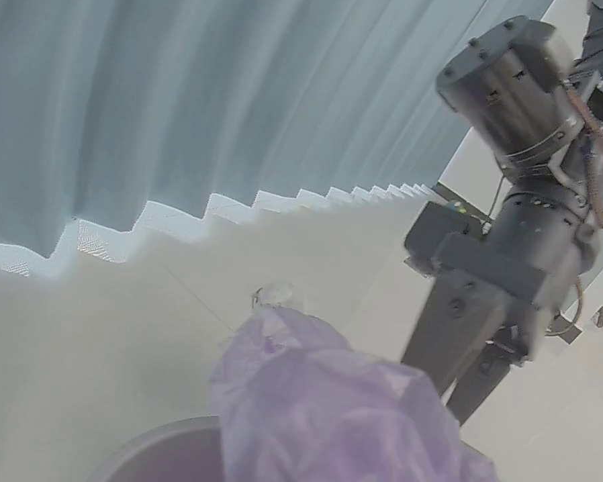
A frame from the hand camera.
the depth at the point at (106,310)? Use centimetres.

59.5

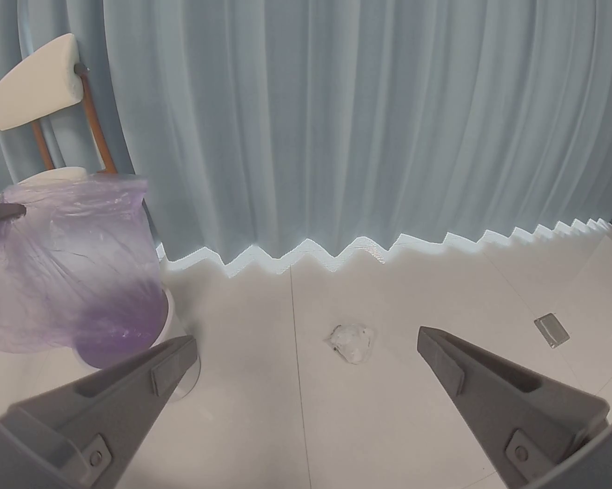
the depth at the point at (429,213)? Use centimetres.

79.1

